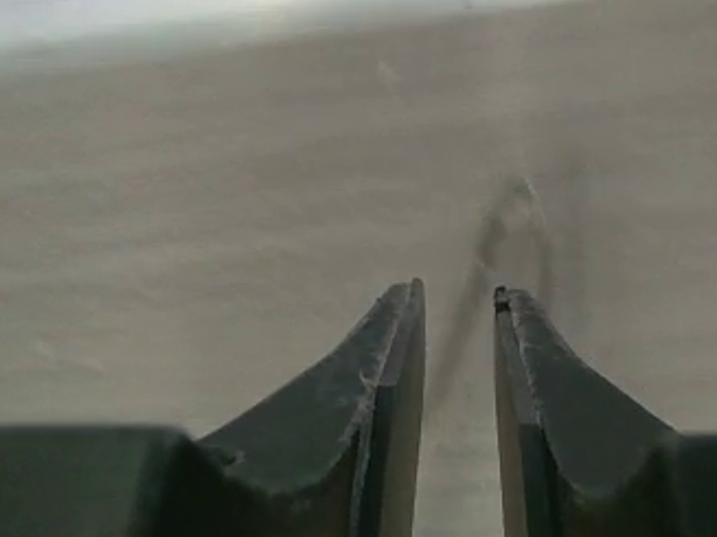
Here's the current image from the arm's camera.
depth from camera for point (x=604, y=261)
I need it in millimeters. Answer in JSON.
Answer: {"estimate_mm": 266}
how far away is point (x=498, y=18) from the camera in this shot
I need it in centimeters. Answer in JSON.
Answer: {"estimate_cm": 28.3}
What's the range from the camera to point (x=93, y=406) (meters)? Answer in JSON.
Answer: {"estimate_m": 0.324}
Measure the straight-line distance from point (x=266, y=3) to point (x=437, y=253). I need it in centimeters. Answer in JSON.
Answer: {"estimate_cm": 11.3}
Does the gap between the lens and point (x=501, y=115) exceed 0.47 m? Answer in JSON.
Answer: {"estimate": false}
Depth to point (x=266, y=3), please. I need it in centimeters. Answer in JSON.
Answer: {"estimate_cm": 31.2}
